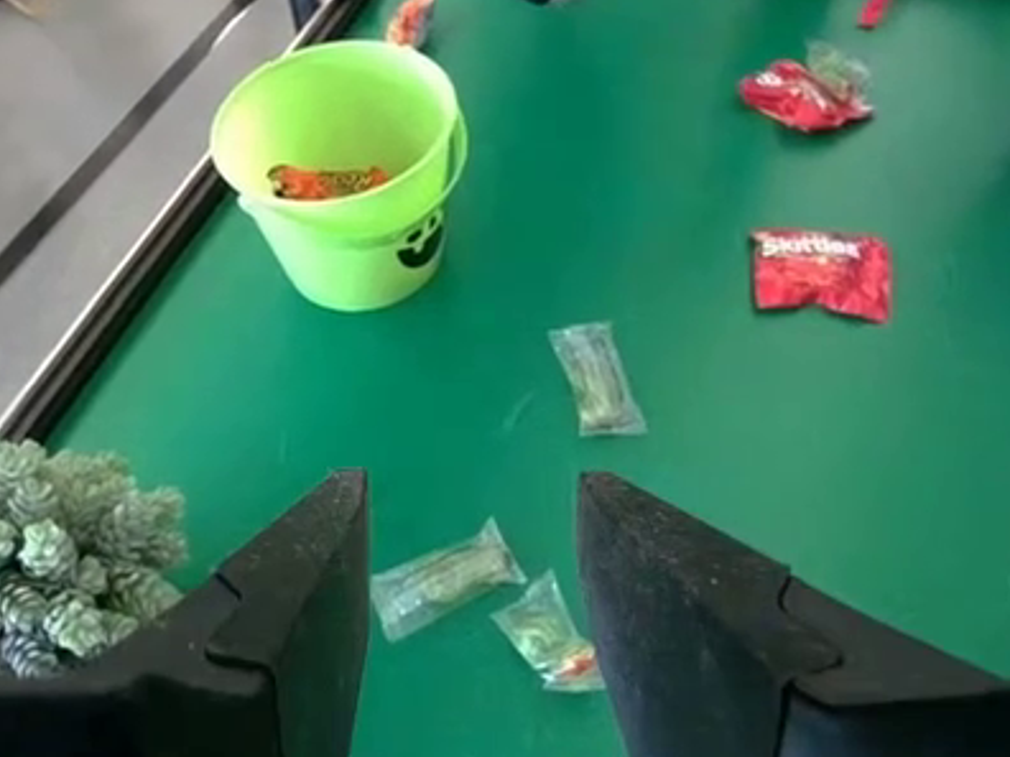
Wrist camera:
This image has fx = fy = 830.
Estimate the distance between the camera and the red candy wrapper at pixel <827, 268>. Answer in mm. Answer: 507 mm
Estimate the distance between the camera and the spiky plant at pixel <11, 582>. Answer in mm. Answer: 327 mm
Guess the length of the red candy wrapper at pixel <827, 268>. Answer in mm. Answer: 80 mm
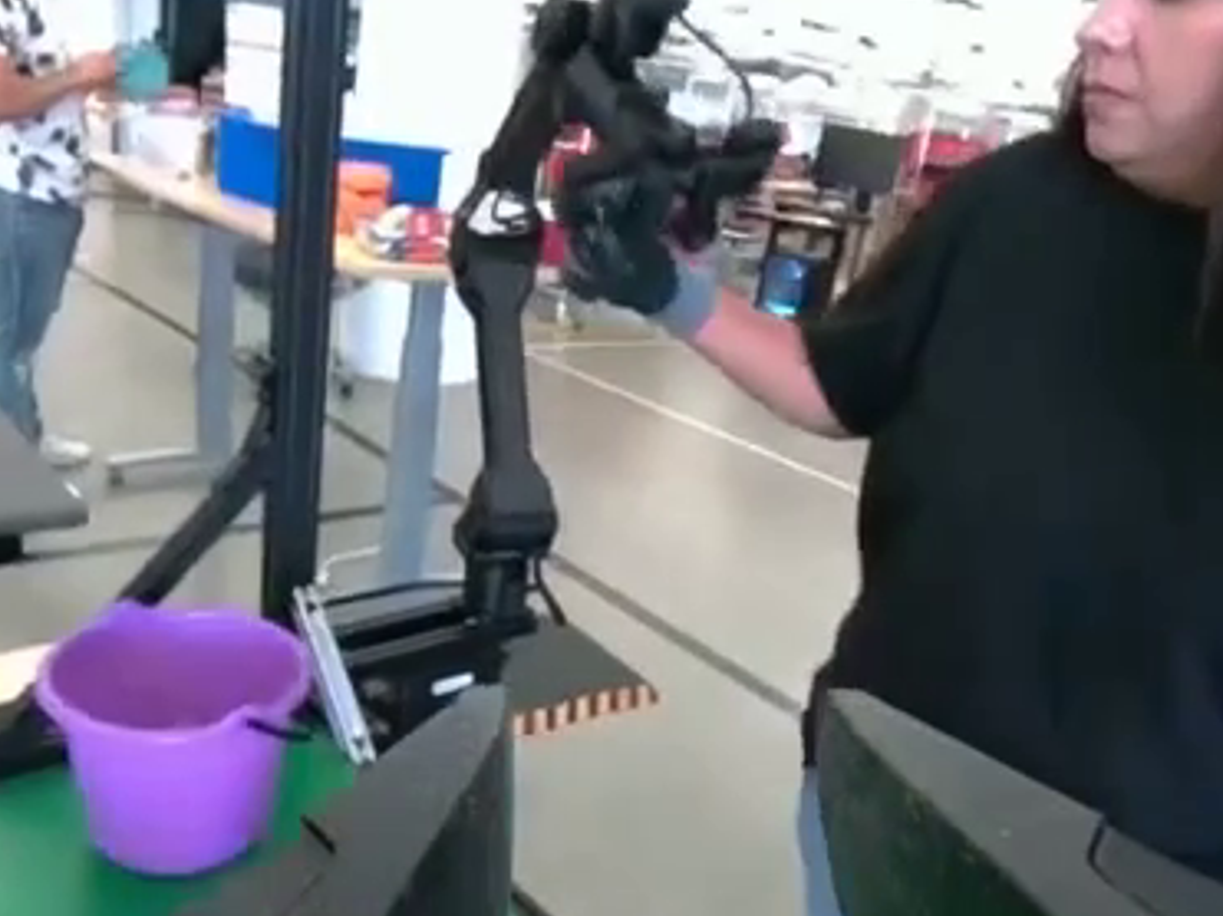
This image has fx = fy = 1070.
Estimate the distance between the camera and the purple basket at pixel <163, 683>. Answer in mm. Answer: 721 mm
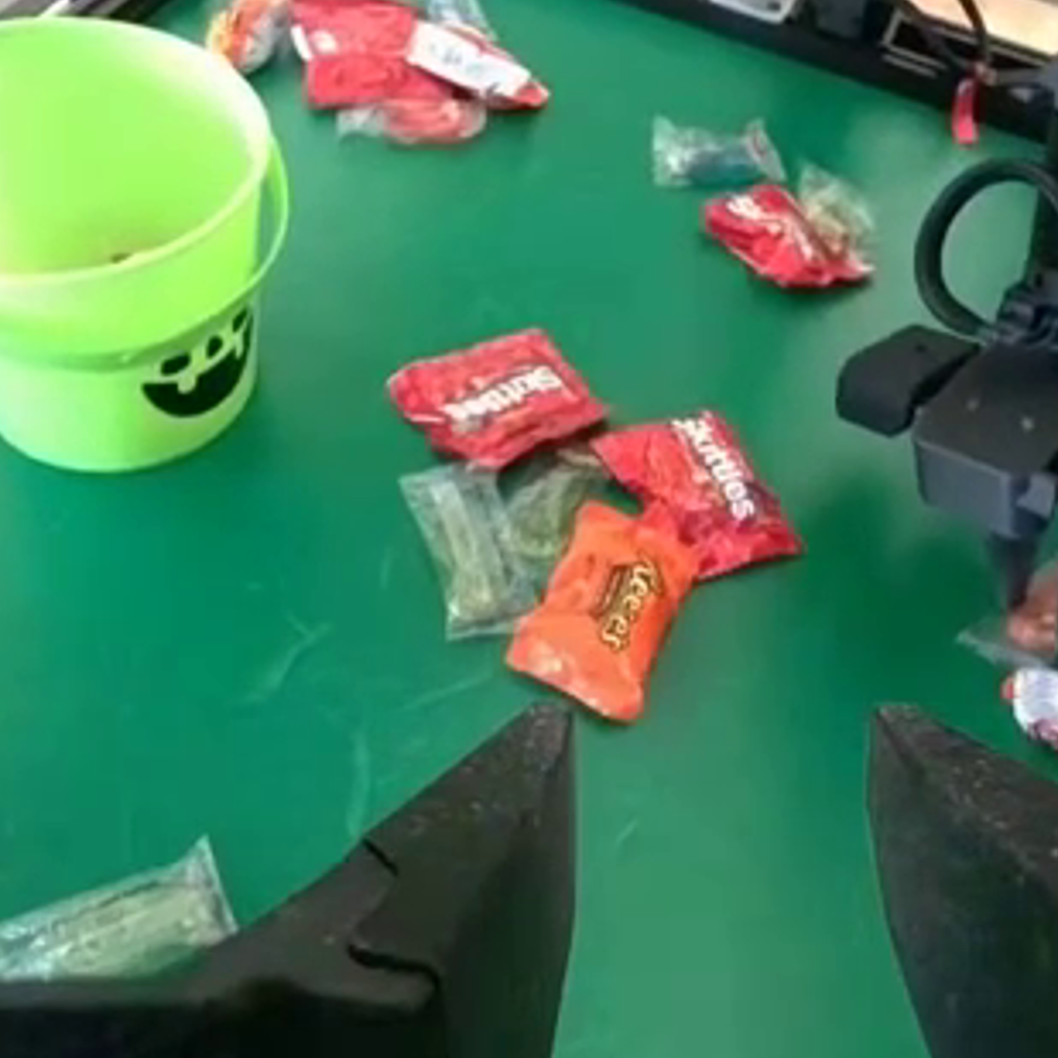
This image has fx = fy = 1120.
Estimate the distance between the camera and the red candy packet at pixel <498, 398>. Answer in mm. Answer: 485 mm
